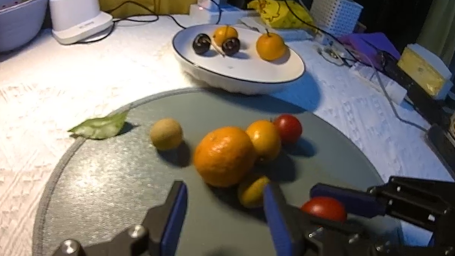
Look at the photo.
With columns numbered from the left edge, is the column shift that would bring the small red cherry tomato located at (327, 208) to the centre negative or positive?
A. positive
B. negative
B
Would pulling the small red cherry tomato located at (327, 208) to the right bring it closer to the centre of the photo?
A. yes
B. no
B
